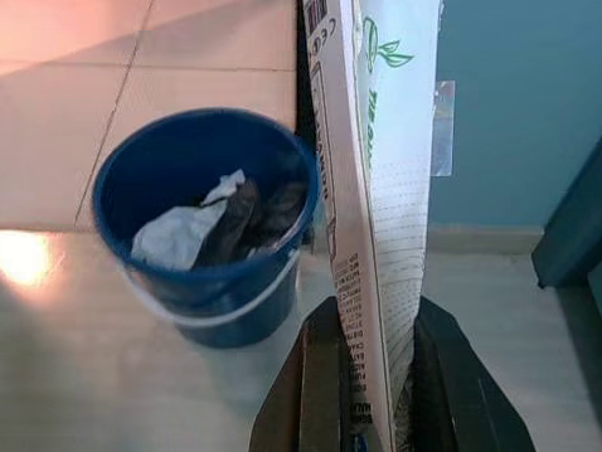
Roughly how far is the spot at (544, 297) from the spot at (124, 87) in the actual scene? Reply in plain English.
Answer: As the crow flies, the spot at (544, 297) to the spot at (124, 87) is 97.1 centimeters.
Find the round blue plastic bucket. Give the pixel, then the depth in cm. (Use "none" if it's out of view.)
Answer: (207, 220), 74.3 centimeters
